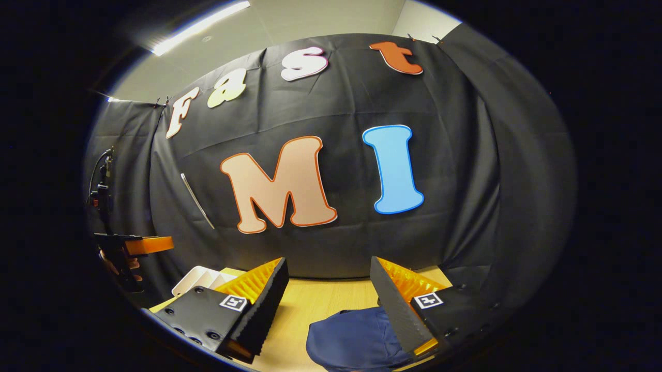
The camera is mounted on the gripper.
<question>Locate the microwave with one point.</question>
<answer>No microwave in view</answer>
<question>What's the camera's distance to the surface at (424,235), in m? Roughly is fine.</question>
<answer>Around 0.47 m</answer>
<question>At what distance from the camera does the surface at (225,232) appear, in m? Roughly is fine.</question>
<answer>Around 0.54 m</answer>
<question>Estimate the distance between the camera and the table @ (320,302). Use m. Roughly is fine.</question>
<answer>Around 0.46 m</answer>
